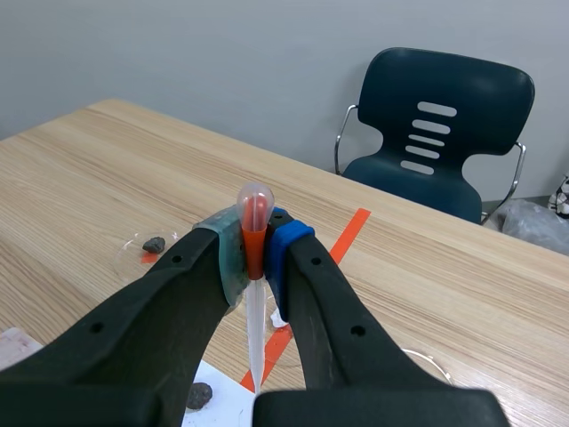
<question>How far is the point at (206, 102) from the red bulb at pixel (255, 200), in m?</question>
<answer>Close to 1.105 metres.</answer>
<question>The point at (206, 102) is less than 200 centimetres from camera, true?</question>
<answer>Yes</answer>
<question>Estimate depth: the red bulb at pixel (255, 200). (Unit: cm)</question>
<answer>10.7 centimetres from the camera.</answer>
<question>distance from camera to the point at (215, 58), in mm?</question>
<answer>The camera is 1026 millimetres from the point at (215, 58).</answer>
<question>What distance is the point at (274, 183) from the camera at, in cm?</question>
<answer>Close to 58.9 centimetres.</answer>
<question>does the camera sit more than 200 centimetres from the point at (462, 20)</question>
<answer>No</answer>
